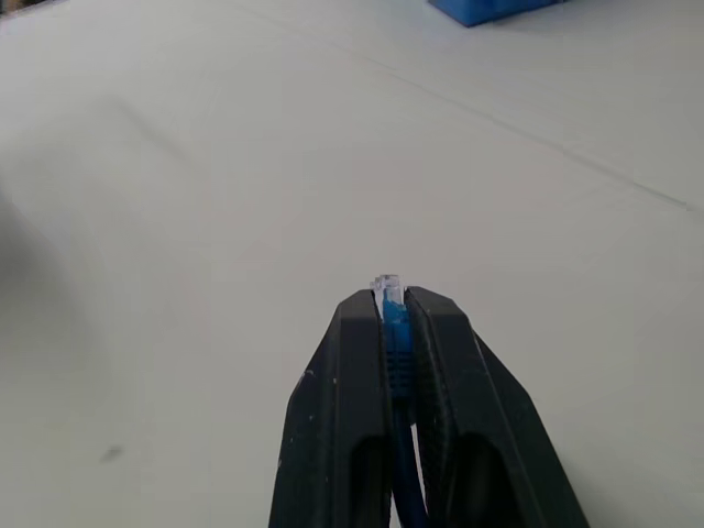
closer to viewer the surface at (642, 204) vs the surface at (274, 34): the surface at (642, 204)
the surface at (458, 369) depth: 66 mm
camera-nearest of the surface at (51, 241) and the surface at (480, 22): the surface at (51, 241)
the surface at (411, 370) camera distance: 80 mm
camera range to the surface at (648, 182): 195 mm
